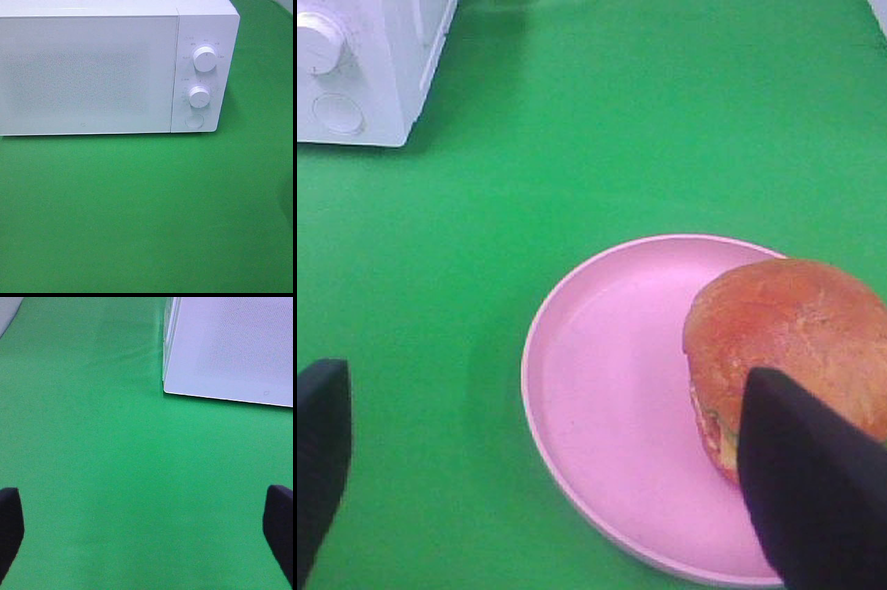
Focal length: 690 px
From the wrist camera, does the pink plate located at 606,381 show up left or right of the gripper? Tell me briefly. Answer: The pink plate located at 606,381? right.
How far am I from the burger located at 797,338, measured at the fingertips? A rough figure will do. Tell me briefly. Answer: That's about 209 mm.
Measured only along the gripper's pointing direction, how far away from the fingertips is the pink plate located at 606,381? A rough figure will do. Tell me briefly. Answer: About 244 mm along the axis.
